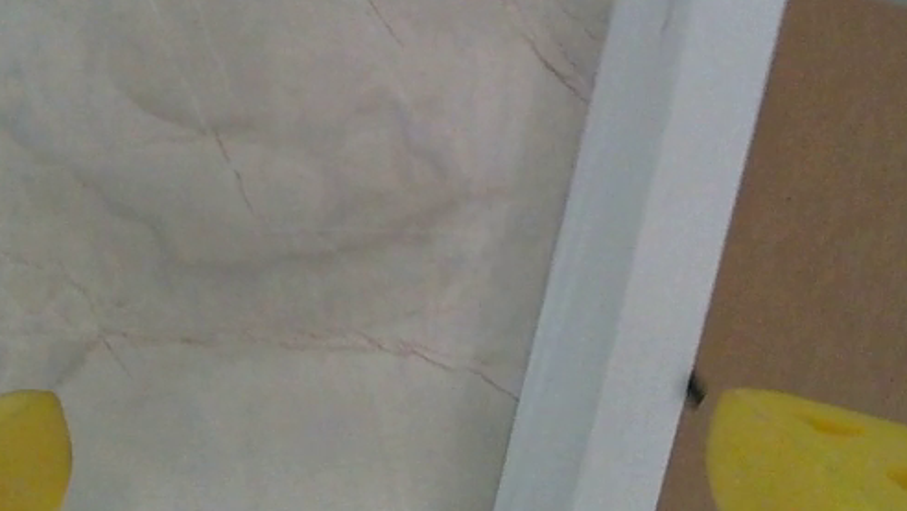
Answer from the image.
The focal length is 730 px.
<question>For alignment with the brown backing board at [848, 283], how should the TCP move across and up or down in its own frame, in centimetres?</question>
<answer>right: 10.3 centimetres and down: 2.3 centimetres</answer>
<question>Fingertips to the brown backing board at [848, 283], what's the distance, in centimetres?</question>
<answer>12.2 centimetres</answer>
